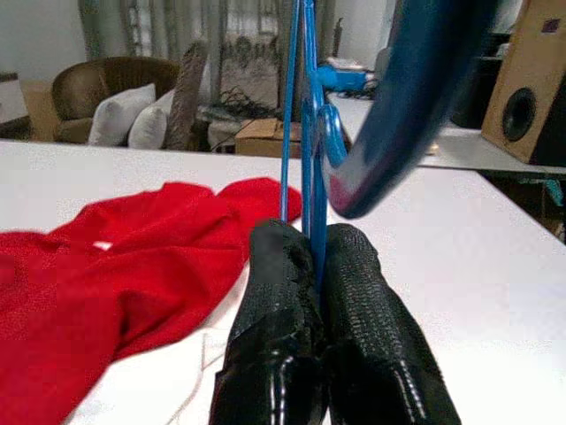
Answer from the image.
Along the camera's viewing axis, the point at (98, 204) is 39.3cm out.
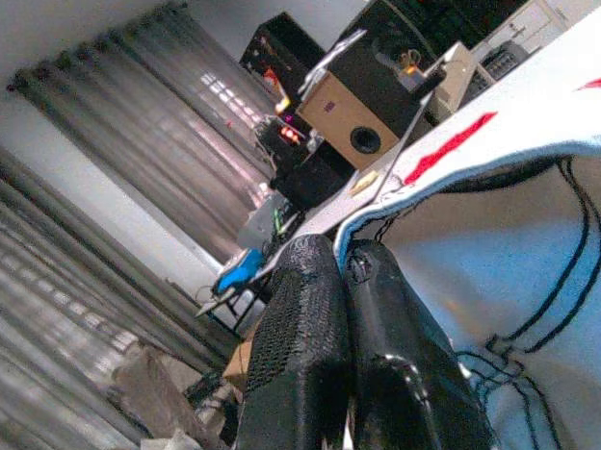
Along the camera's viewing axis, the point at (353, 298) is 7.1cm out.
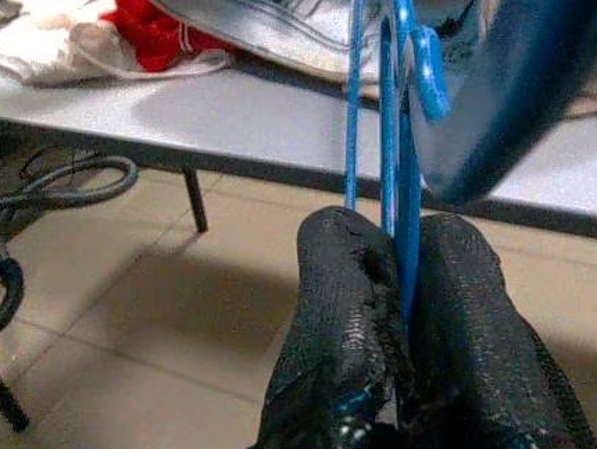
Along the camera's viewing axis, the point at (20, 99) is 41.2cm out.
